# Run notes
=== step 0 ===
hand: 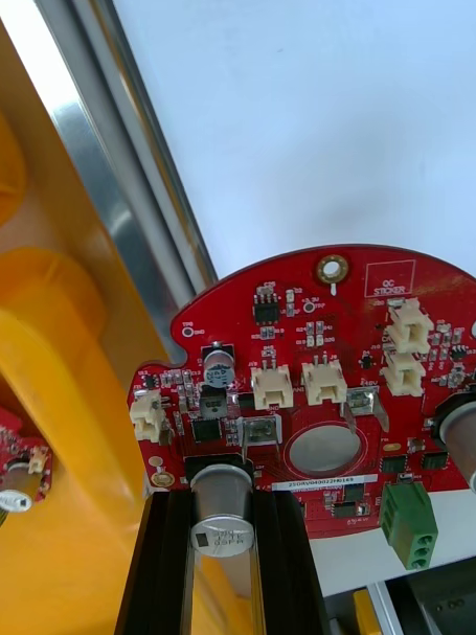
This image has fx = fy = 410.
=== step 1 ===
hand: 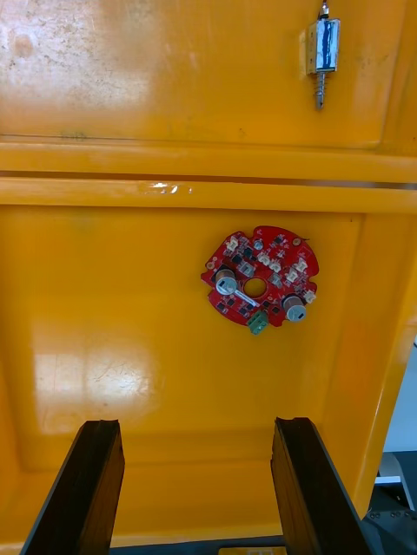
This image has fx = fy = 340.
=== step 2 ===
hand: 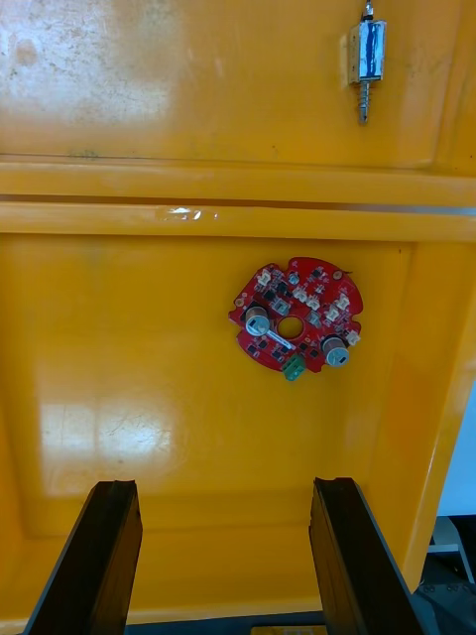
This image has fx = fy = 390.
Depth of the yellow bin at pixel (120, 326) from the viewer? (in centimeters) 27.9 cm from the camera.
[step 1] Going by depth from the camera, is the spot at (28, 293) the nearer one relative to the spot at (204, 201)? no
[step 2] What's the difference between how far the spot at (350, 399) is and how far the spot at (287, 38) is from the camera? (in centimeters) The gap is 8.7 cm.
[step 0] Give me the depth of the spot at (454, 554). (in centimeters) Roughly 27.3 cm.
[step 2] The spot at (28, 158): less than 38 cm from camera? yes
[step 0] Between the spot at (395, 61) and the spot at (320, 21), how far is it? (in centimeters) Best guess: 3.0 cm.
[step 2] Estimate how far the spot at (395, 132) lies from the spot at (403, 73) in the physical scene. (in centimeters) Around 3.4 cm.
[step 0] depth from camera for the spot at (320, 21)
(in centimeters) It's about 13.3 cm away.
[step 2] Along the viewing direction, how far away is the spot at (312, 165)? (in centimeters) Depth: 25.3 cm.
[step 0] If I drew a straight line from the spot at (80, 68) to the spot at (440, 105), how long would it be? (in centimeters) roughly 12.3 cm
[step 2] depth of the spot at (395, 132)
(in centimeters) The camera is 25.0 cm from the spot at (395, 132).
